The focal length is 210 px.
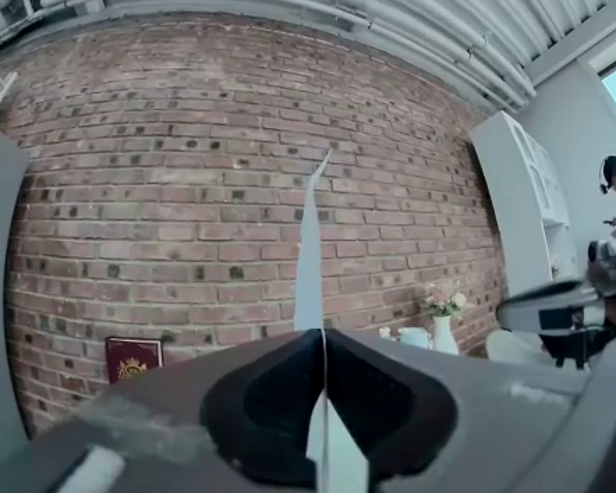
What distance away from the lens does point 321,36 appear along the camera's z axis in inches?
33.29

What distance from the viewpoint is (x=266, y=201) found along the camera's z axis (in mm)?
634

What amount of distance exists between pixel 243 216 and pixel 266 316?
11.74 inches

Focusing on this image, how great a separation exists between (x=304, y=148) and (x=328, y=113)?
22.3cm

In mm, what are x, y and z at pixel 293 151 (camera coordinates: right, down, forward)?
(-53, -332, 684)

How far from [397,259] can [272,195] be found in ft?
1.639

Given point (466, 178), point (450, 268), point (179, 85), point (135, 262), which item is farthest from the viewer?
point (466, 178)

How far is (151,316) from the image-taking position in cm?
49.5

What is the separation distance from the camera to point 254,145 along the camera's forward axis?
646 mm

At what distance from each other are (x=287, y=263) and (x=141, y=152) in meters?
0.594

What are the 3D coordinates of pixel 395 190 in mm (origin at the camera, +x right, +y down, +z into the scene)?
(351, -223, 786)

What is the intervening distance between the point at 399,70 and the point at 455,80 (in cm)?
67.4

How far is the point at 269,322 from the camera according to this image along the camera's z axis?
1.924 ft

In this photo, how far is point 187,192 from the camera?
567mm

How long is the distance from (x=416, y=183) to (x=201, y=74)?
1.012m

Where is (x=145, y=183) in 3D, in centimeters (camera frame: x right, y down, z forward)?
(-49.5, -18.0, 53.2)

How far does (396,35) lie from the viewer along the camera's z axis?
84.2 cm

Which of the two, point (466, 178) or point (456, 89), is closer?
point (466, 178)

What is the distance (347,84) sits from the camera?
82.0 cm

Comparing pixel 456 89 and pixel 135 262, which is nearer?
pixel 135 262

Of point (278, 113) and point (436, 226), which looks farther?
point (436, 226)

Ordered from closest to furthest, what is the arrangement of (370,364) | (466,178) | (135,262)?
(370,364) → (135,262) → (466,178)

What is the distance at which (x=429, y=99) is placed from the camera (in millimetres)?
1006
